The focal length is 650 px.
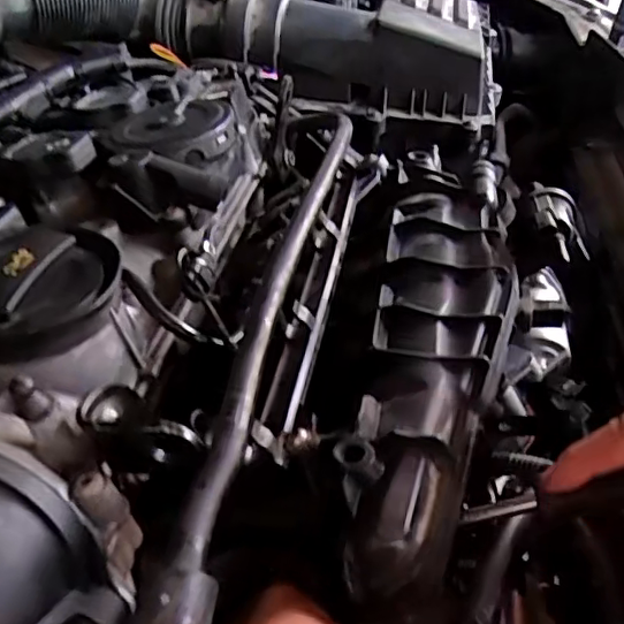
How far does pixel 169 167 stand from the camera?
402 mm

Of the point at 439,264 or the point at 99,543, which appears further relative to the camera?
the point at 439,264

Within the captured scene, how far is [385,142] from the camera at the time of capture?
0.647 metres

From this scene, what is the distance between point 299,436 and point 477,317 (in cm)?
12.0

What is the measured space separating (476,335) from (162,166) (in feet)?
0.696

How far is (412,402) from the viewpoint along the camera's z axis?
1.014 feet

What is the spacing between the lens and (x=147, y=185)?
40.3 centimetres

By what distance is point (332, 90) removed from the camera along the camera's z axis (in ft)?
2.127

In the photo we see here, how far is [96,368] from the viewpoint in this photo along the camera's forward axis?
13.16 inches

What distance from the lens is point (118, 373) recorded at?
1.128 ft

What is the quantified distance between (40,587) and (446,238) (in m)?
0.281

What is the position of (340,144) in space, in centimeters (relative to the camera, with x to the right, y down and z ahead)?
(2.2, -12.3, 46.9)

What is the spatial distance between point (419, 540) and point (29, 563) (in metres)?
0.147

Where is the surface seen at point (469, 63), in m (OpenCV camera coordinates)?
(0.153, -0.242, 0.602)

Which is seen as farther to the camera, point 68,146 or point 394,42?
point 394,42

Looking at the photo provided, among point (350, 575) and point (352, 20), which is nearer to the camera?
point (350, 575)

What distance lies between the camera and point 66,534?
0.264 metres

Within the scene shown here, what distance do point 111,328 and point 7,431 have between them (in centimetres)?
6.3

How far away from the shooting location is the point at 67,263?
1.112ft

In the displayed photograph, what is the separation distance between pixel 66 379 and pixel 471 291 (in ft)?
0.714

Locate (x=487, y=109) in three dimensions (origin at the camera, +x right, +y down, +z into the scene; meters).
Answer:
(0.181, -0.208, 0.637)

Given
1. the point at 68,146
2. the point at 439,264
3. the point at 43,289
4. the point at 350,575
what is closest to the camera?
the point at 350,575

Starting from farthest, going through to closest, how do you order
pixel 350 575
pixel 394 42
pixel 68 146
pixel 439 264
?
pixel 394 42, pixel 68 146, pixel 439 264, pixel 350 575
